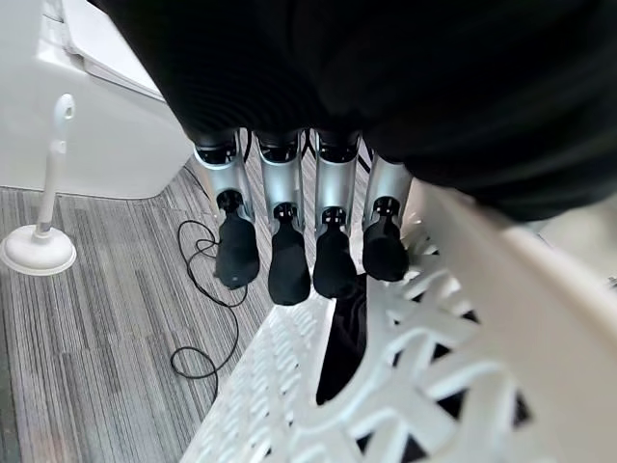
what's the real distance the point at <68, 249> to the point at <267, 344>
A rough figure will do. Reply in plain English. Answer: The distance from the point at <68, 249> to the point at <267, 344> is 77 cm.
From this vantage point, how far off is the point at <68, 249>? A rough figure will do. Reply in plain English. Answer: From the lens, the point at <68, 249> is about 71 cm away.
Say the depth of the point at <267, 344>. A rough figure will do. Reply in plain English. Answer: Measured from the camera, the point at <267, 344> is 17 cm away.
How far apart, point to point, are the point at <224, 253> and the point at <88, 297>? A rough figure will do. Reply in plain English. Answer: The estimated distance from the point at <88, 297> to the point at <224, 253> is 73 cm.
Length of the straight line joining the point at <116, 361> and the point at <428, 401>? A rough figure will do. Reply in plain English. Answer: The actual distance between the point at <116, 361> and the point at <428, 401> is close to 73 cm.
Which has the larger distance to the camera, the point at <428, 401> or the point at <46, 67>? Reply in plain English. Answer: Of the point at <428, 401> and the point at <46, 67>, the more remote from the camera is the point at <46, 67>.
Which is farther away in this picture, the point at <224, 253> or the point at <88, 297>? Reply in plain English. Answer: Comparing the point at <224, 253> with the point at <88, 297>, the object at greater depth is the point at <88, 297>.
